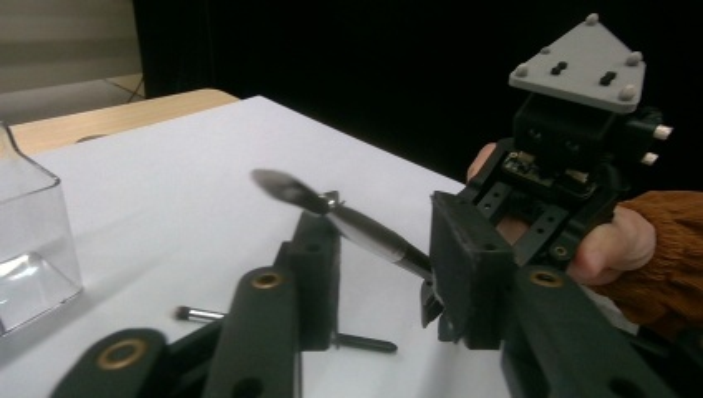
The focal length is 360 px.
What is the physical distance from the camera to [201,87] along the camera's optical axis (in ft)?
4.654

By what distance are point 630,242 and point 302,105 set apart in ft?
3.700

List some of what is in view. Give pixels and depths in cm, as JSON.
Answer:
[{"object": "makeup brush", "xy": [349, 219], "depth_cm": 8.3}]

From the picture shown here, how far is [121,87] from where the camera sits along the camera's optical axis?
6.169 ft

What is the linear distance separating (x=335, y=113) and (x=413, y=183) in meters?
0.754

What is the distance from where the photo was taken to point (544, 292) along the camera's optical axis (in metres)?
0.067

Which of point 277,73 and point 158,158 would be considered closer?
point 158,158

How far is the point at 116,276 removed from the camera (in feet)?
0.819

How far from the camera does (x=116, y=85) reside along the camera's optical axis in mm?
1887

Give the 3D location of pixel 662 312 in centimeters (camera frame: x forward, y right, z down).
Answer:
(24.5, 21.3, 7.8)

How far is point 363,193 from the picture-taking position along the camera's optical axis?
0.421 metres

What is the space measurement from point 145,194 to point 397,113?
0.834m

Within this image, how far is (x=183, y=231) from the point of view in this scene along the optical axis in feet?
0.988

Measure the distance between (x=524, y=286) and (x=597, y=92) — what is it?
138 millimetres

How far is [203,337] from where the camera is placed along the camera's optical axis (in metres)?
0.065

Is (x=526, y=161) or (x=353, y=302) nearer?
(x=526, y=161)

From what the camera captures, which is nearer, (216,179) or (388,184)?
(216,179)

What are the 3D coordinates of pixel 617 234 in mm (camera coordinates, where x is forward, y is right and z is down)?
(194, 145, 19)
